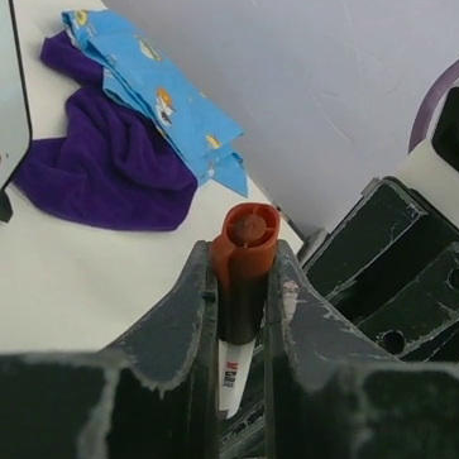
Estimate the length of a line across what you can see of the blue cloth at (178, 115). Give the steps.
Physical span ~ 34.0 cm
Edge pixels: (70, 11), (247, 181)
Span in the image = sqrt((247 - 70)**2 + (181 - 11)**2) = 245 px
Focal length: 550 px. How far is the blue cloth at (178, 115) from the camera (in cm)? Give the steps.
Distance = focal length * physical span / span in the image = 550 * 34.0 / 245 = 76.3 cm
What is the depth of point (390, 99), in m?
0.804
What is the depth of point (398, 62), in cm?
78.1
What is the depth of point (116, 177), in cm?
61.6
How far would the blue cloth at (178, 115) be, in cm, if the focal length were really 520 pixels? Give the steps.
Distance = focal length * physical span / span in the image = 520 * 34.0 / 245 = 72.2 cm
